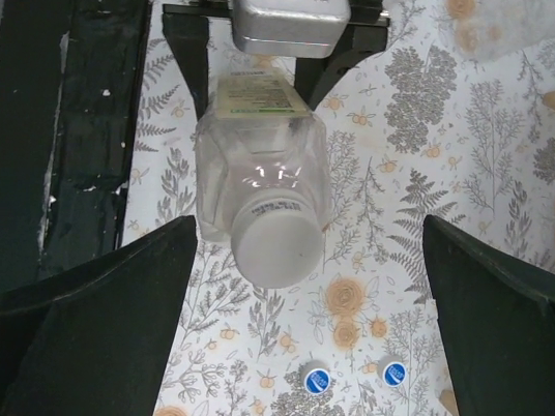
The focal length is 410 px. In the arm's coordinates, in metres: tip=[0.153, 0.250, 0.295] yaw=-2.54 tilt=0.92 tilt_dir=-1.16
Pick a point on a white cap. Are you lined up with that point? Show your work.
White cap: at (275, 230)
Where the gripper would land if lowered straight down: (295, 218)
Gap right in the picture ≈ -0.008 m
Gap up in the picture ≈ -0.005 m
Picture right, in the arm's axes = (cos(yaw), sin(yaw)) = (cos(-2.54), sin(-2.54)) = (-0.824, -0.566)
Picture up, in the arm's axes = (-sin(yaw), cos(yaw)) = (0.566, -0.824)
Move = gap right × picture right + gap up × picture up = -0.008 × (-0.824, -0.566) + (-0.005) × (0.566, -0.824) = (0.004, 0.009) m
Target = tip + move = (0.153, 0.250) + (0.004, 0.009) = (0.157, 0.259) m
Distance to move = √(0.004² + 0.009²) = 0.010 m
Lined up (within 0.02 m)? 0.010 < 0.02, so yes
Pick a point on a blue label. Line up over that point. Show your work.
Blue label: at (396, 374)
Where the gripper would land if lowered straight down: (295, 218)
Gap right in the picture ≈ 0.166 m
Gap up in the picture ≈ -0.198 m
Picture right, in the arm's axes = (cos(yaw), sin(yaw)) = (cos(-2.54), sin(-2.54)) = (-0.824, -0.566)
Picture up, in the arm's axes = (-sin(yaw), cos(yaw)) = (0.566, -0.824)
Move = gap right × picture right + gap up × picture up = 0.166 × (-0.824, -0.566) + (-0.198) × (0.566, -0.824) = (-0.249, 0.069) m
Target = tip + move = (0.153, 0.250) + (-0.249, 0.069) = (-0.096, 0.319) m
Distance to move = √((-0.249)² + 0.069²) = 0.258 m
Lined up before moving (within 0.02 m)? 0.258 ≥ 0.02, so no
